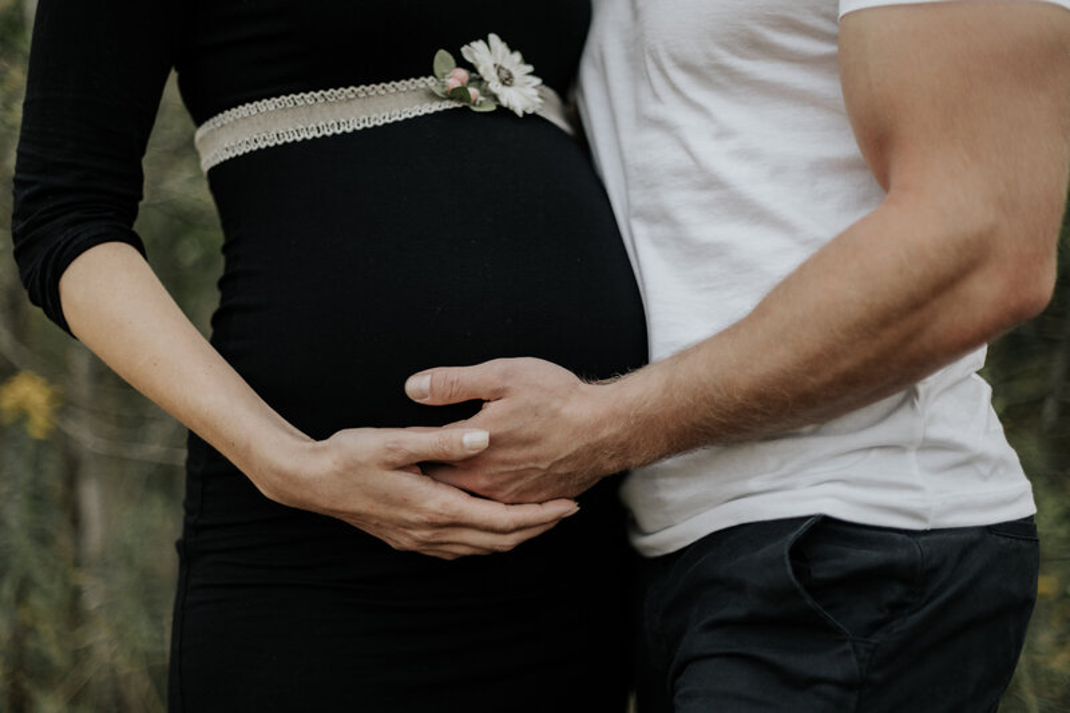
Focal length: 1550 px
Q: How far does the camera sit from the dark pants at pixel x=837, y=620, in meters? Answer in JSON.
A: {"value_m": 1.01}
